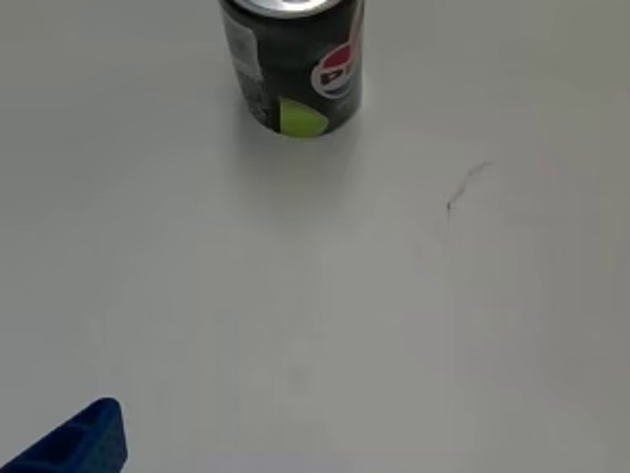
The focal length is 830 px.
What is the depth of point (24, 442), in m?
0.298
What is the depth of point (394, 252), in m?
0.339
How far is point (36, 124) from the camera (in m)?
0.342
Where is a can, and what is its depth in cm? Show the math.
Pixel: (289, 15)
Opposite edges: (222, 12), (363, 12)
Apparent size = 363 - 222 = 141 px
True size ≈ 4.7 cm
Depth = focal length * true size / apparent size = 830 * 4.7 / 141 = 27.7 cm
